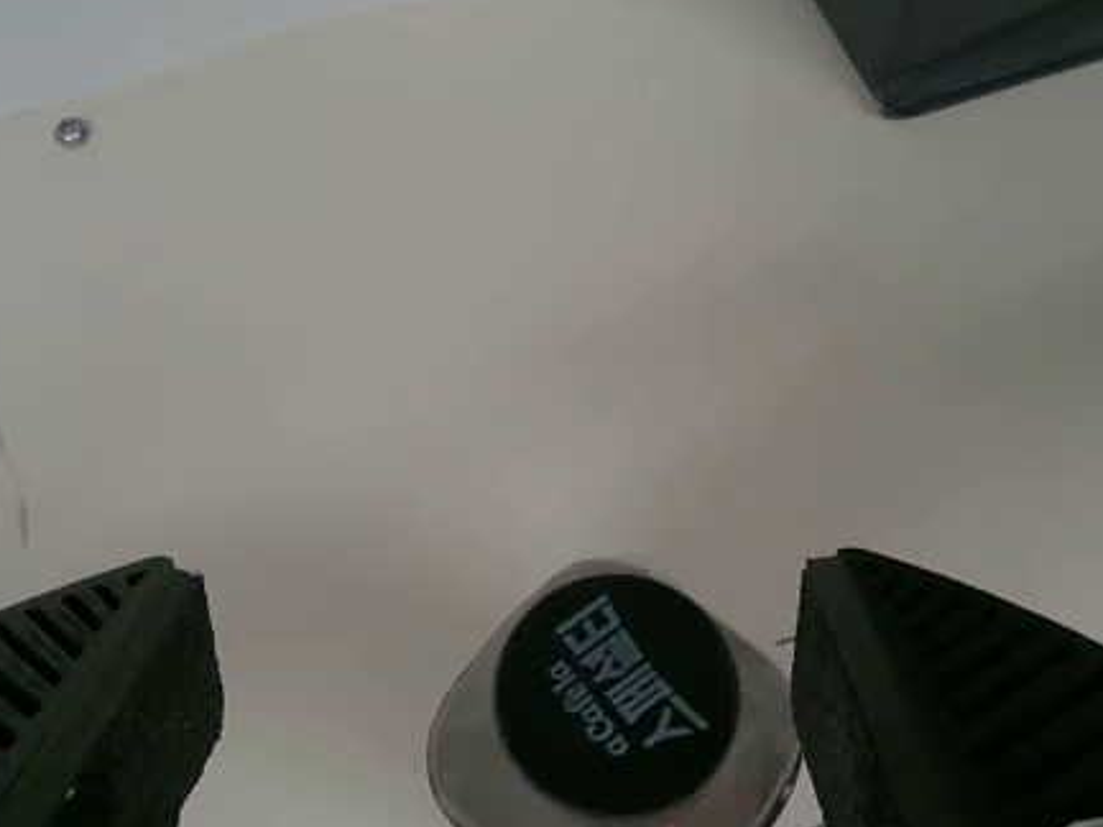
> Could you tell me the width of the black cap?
0.037 m
